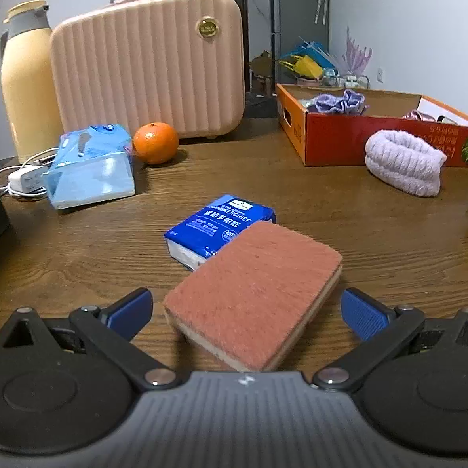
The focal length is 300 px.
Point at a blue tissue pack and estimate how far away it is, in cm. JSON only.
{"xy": [200, 236], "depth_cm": 21.2}
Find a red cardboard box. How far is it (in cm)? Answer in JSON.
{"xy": [325, 139], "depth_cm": 34.4}
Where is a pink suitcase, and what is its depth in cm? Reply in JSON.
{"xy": [162, 56], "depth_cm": 36.2}
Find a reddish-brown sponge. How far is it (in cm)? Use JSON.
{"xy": [248, 304], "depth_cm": 15.3}
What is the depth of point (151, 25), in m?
0.33
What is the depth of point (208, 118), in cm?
42.1
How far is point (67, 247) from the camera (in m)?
0.24
